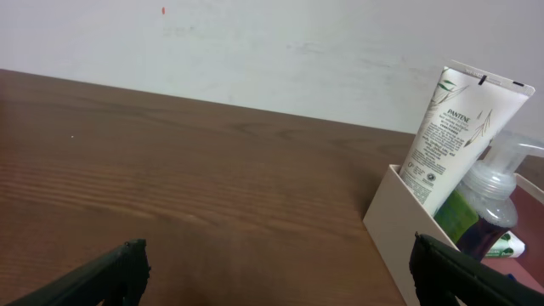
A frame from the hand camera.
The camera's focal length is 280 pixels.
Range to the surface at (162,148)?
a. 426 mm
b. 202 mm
a.
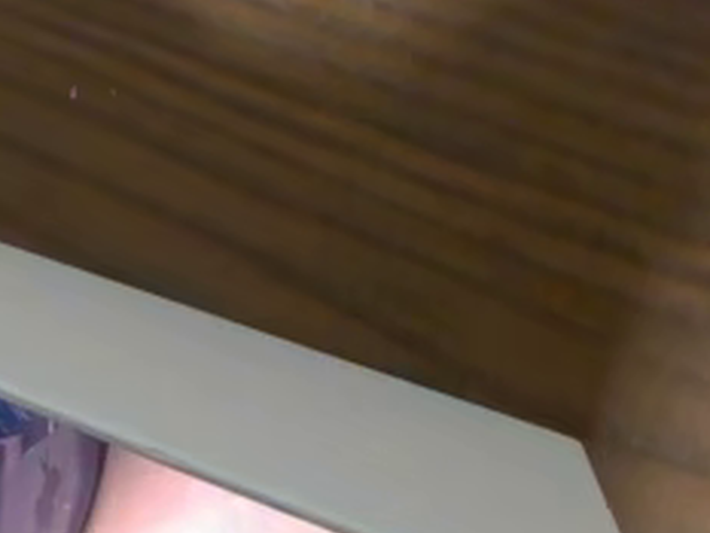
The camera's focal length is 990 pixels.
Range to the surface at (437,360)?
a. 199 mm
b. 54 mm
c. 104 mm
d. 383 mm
a.
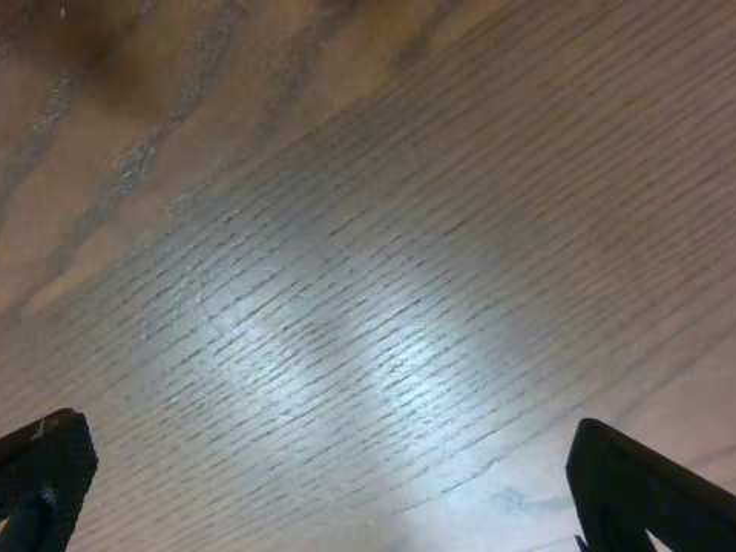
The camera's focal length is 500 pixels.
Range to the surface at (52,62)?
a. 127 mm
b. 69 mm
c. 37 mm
a.
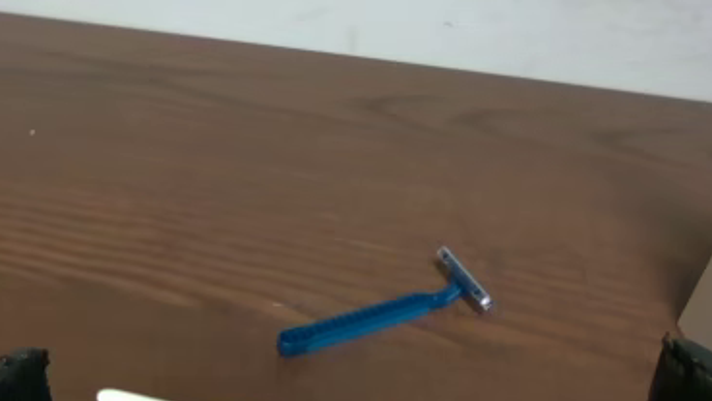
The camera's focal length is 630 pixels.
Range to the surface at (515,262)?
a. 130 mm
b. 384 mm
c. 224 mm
b.
